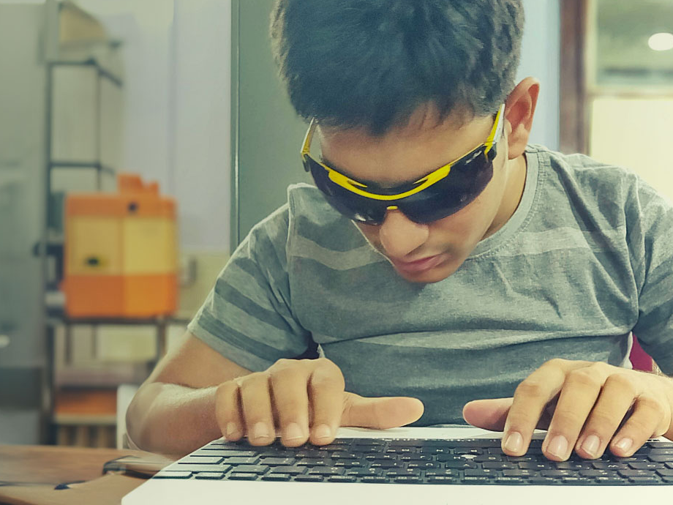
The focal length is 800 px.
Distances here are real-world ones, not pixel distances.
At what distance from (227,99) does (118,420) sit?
140 centimetres

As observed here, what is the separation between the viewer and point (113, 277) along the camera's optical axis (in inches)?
105

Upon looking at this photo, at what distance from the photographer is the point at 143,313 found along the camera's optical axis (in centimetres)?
267

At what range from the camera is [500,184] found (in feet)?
2.56

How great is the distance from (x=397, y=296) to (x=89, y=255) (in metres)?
1.97

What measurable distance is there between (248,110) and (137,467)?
1.90ft

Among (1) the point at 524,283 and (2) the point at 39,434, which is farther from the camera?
(2) the point at 39,434

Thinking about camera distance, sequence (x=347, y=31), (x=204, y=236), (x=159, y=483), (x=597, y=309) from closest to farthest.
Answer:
(x=159, y=483), (x=347, y=31), (x=597, y=309), (x=204, y=236)

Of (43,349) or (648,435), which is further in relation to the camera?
(43,349)

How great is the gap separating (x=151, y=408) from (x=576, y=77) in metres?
2.25

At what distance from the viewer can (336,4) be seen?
661 millimetres

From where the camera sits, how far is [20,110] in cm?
290

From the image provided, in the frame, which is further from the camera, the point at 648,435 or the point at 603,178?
the point at 603,178

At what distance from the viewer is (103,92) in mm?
2902

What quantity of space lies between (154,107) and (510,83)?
2227 millimetres

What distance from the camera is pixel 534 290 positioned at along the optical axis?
2.90 ft

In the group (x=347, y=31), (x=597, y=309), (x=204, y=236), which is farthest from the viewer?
(x=204, y=236)

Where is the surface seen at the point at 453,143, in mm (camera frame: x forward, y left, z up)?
(658, -98, 91)

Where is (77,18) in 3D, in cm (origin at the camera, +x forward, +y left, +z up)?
(298, 91, 84)

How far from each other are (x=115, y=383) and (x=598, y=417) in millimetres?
2383

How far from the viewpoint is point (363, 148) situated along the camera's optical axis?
66 cm

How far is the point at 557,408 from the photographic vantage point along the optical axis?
1.63ft

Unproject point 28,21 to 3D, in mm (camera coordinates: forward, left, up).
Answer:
(2911, 1056, 805)
